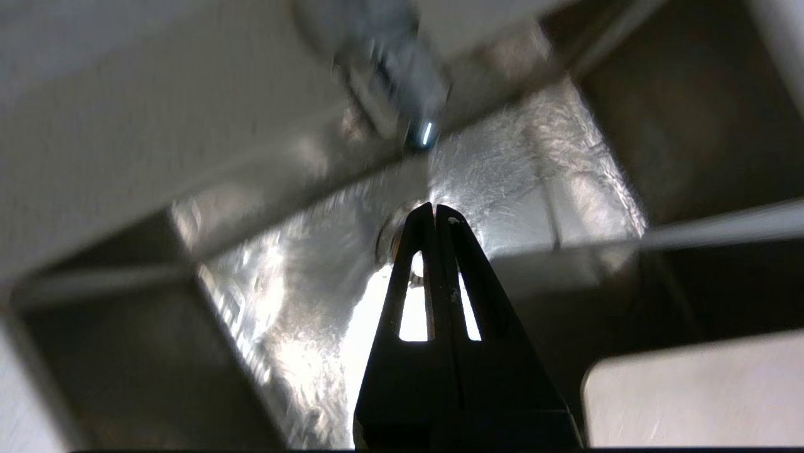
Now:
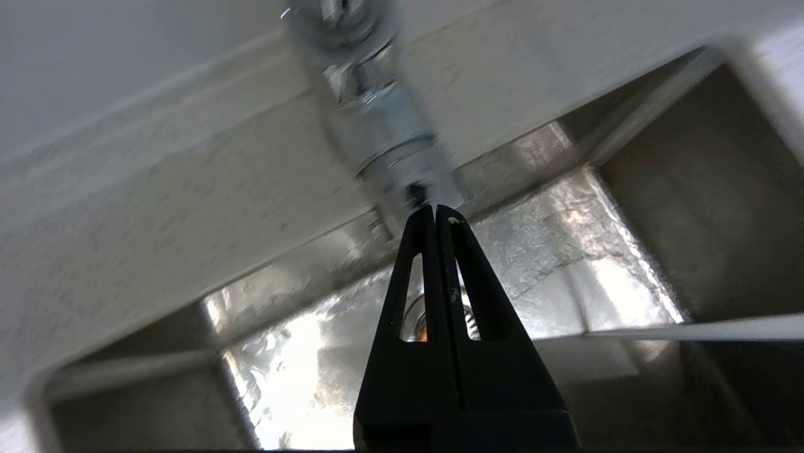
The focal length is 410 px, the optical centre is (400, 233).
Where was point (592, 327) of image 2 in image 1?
[563, 242]
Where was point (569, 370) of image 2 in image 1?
[538, 284]
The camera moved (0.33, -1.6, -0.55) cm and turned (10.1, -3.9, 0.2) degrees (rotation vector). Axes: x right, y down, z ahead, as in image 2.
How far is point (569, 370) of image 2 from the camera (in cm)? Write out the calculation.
Same point in image 1: (538, 284)
Lens distortion: small
Corrected for the turn = (538, 284) rotated by (-10.1, 3.9, -0.2) degrees = (576, 362)
Disparity in y = 362 - 370 = -8 px, too small to triangulate
Depth by eye ≈ 45.1 cm
